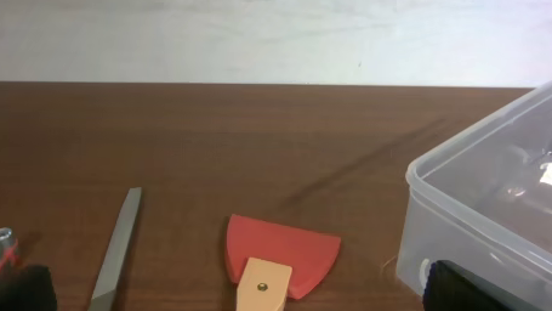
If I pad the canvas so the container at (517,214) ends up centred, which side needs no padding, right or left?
left
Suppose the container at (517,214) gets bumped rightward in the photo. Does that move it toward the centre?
no
